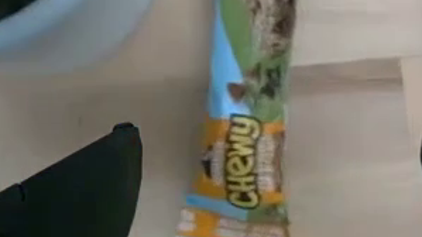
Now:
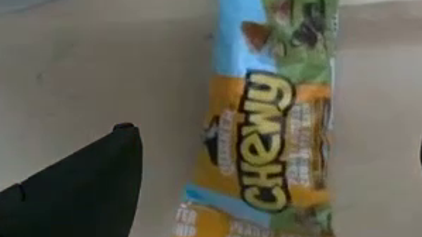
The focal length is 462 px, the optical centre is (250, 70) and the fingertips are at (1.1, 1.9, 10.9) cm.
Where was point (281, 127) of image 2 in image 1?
[253, 151]
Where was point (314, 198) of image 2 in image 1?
[275, 198]
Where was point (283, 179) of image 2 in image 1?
[255, 186]
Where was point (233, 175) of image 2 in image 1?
[222, 184]
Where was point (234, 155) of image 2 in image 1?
[223, 171]
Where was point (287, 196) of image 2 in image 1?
[258, 197]
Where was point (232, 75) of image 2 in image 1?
[220, 117]
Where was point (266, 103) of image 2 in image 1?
[243, 136]
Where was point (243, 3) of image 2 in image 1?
[227, 70]
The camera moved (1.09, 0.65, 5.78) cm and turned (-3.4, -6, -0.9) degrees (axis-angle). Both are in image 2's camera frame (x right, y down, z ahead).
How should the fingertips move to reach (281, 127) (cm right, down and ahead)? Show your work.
Same point in image 1: (253, 151)
Lens distortion: small
With the camera's turn undone = (253, 151) rotated by (3.4, 6, 0.9) degrees = (300, 124)
Shift in x = 300 - 281 = 19 px
Pixels from centre = 300 - 250 = 50 px
Depth = (focal length * move right - pixels from centre * move ahead) / shift = (462 * 1.09 - 50 * 5.78) / 19 = (503.58 - 289) / 19 = 214.58 / 19 = 11.3 cm
Right of the camera = (x - centre x) * depth / focal length = (281 - 250) * 11.3 / 462 = 0.8 cm
Down from the camera = (y - centre y) * depth / focal length = (127 - 70) * 11.3 / 462 = 1.4 cm
Offset = (right, down, depth) - fingertips = (0.8, 1.4, 11.3) - (1.1, 1.9, 10.9) = (-0.3, -0.5, 0.4) cm
Would closing now pinch that exact spot? maybe
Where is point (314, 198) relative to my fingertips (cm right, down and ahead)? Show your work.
Same point in image 1: (275, 198)
Lens distortion: small
With the camera's turn undone = (275, 198) rotated by (3.4, 6, 0.9) degrees = (321, 171)
Shift in y = 171 - 198 = -27 px
Pixels from centre = 171 - 70 = 101 px
Depth = (focal length * move down - pixels from centre * move ahead) / shift = (462 * 0.65 - 101 * 5.78) / (-27) = (300.3 - 583.78) / (-27) = -283.48 / (-27) = 10.5 cm
Right of the camera = (x - centre x) * depth / focal length = (314 - 250) * 10.5 / 462 = 1.5 cm
Down from the camera = (y - centre y) * depth / focal length = (198 - 70) * 10.5 / 462 = 2.9 cm
Offset = (right, down, depth) - fingertips = (1.5, 2.9, 10.5) - (1.1, 1.9, 10.9) = (0.4, 1.0, -0.4) cm
Would closing now pinch that exact spot? yes
